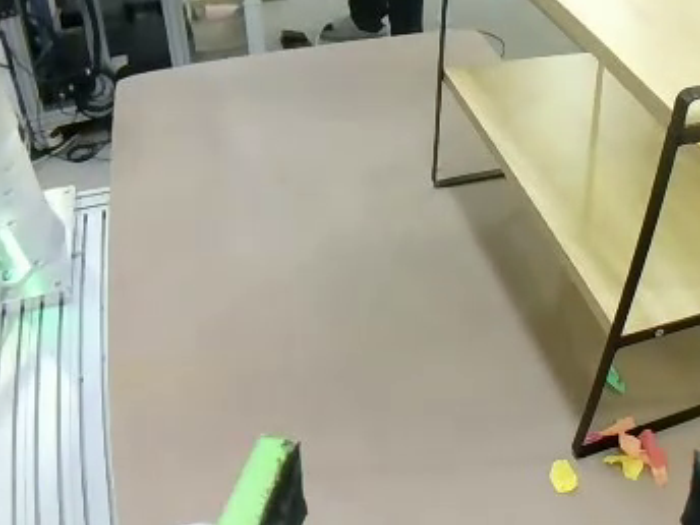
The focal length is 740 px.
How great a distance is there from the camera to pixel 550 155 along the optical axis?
61.1 centimetres

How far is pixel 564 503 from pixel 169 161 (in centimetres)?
70.3

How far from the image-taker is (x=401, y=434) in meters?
0.627

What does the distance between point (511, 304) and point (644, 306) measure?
0.802ft

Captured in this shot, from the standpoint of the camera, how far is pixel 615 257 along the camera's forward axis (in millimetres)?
508

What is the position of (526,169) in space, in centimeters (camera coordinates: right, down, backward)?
(14.5, -7.7, -60.1)

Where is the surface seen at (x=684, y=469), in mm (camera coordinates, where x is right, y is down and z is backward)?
(266, 170, -543)

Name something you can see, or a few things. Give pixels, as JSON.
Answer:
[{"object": "shelf", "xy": [646, 92]}]

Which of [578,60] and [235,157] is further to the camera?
[235,157]

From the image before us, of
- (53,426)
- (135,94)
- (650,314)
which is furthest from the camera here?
(135,94)

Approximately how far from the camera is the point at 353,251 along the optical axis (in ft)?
2.649

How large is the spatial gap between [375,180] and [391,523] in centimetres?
44.9

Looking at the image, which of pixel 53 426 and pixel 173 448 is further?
pixel 53 426

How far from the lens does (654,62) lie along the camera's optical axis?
1.247ft

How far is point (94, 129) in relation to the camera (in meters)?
2.450

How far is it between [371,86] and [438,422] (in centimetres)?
58.1

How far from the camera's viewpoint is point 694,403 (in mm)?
585

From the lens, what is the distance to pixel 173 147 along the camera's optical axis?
1034 millimetres
